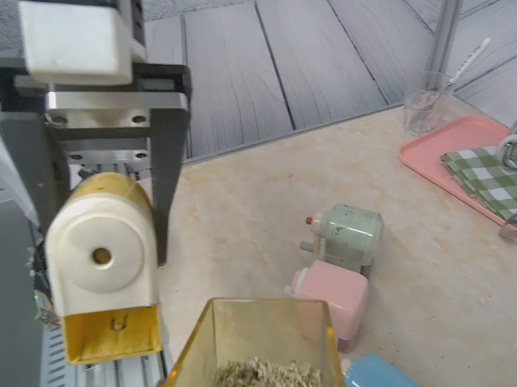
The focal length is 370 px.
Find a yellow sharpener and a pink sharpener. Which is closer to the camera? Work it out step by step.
Yellow sharpener: at (101, 252), depth ≈ 17.1 cm
Pink sharpener: at (326, 282), depth ≈ 38.1 cm
Depths: 17.1 < 38.1
Closer: yellow sharpener
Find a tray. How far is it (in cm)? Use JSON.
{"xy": [469, 133], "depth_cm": 66.3}
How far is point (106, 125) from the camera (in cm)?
20.0
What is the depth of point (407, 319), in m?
0.430
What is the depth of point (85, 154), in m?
0.217
